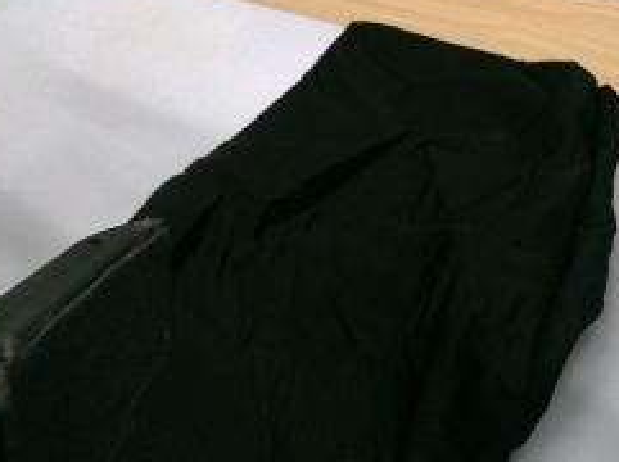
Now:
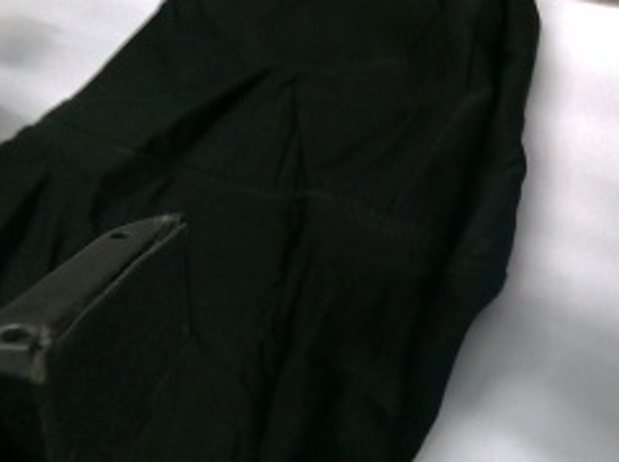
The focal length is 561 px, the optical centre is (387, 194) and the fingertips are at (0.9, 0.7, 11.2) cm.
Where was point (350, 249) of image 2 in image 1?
[488, 269]
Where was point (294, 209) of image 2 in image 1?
[434, 239]
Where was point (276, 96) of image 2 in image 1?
[412, 154]
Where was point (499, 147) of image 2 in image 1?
[596, 209]
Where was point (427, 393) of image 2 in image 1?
[543, 387]
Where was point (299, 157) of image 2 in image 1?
[436, 201]
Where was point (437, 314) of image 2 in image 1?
[554, 325]
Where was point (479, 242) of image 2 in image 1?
[582, 277]
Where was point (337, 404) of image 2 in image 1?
[477, 384]
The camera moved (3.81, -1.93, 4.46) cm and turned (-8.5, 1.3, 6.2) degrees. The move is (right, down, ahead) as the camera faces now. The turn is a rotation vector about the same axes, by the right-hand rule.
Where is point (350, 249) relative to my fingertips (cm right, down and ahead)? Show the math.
Same point in image 1: (488, 269)
Lens distortion: small
With the camera's turn undone = (488, 269) rotated by (8.5, -1.3, -6.2) degrees = (477, 175)
Shift in x = 477 − 350 = 127 px
Pixels from centre = 477 − 387 = 90 px
Depth = (focal length × move right − pixels from centre × move ahead) ÷ shift = (561 × 3.81 − 90 × 4.46) ÷ 127 = (2137.41 − 401.4) ÷ 127 = 1736.01 ÷ 127 = 13.7 cm
Right of the camera = (x − centre x) × depth ÷ focal length = (350 − 387) × 13.7 ÷ 561 = -0.9 cm
Down from the camera = (y − centre y) × depth ÷ focal length = (249 − 194) × 13.7 ÷ 561 = 1.3 cm
Offset = (right, down, depth) − fingertips = (-0.9, 1.3, 13.7) − (0.9, 0.7, 11.2) = (-1.8, 0.6, 2.5) cm
Would the fingertips close on that exact spot? no
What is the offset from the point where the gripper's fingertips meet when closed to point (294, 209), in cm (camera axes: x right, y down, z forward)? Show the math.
Same point in image 1: (434, 239)
Lens distortion: small
With the camera's turn undone = (434, 239) rotated by (8.5, -1.3, -6.2) degrees = (421, 151)
Shift in x = 421 − 294 = 127 px
Pixels from centre = 421 − 387 = 34 px
Depth = (focal length × move right − pixels from centre × move ahead) ÷ shift = (561 × 3.81 − 34 × 4.46) ÷ 127 = (2137.41 − 151.64) ÷ 127 = 1985.77 ÷ 127 = 15.6 cm
Right of the camera = (x − centre x) × depth ÷ focal length = (294 − 387) × 15.6 ÷ 561 = -2.6 cm
Down from the camera = (y − centre y) × depth ÷ focal length = (209 − 194) × 15.6 ÷ 561 = 0.4 cm
Offset = (right, down, depth) − fingertips = (-2.6, 0.4, 15.6) − (0.9, 0.7, 11.2) = (-3.5, -0.3, 4.4) cm
Would the fingertips close on that exact spot? no
